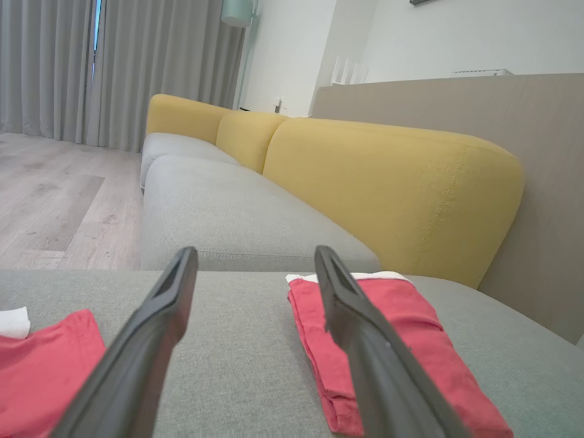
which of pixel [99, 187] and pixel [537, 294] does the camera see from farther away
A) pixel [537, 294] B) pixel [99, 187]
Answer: B) pixel [99, 187]
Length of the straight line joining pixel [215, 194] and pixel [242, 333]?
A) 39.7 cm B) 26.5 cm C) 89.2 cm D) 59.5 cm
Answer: D) 59.5 cm
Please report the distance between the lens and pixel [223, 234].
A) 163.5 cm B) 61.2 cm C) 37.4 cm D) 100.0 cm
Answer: B) 61.2 cm
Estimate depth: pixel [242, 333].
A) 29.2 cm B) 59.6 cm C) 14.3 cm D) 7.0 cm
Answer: A) 29.2 cm
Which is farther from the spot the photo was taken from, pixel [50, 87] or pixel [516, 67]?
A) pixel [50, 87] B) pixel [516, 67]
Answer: A) pixel [50, 87]
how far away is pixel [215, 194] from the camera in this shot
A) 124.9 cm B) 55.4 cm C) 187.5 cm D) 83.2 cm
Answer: D) 83.2 cm
